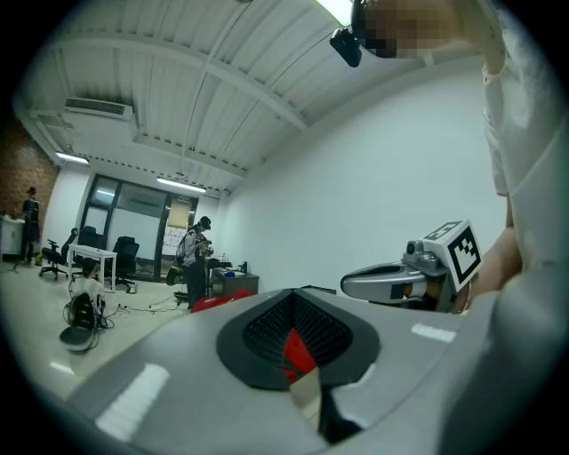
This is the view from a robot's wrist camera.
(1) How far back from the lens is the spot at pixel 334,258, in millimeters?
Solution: 1082 millimeters, roughly.
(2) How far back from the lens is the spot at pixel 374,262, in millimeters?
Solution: 842 millimeters, roughly.
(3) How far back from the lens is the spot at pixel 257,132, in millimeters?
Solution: 1913 millimeters, roughly.
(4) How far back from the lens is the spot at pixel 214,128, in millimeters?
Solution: 1746 millimeters, roughly.
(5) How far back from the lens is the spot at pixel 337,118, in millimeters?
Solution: 1268 millimeters, roughly.
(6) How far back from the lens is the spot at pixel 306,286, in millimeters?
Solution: 1228 millimeters, roughly.
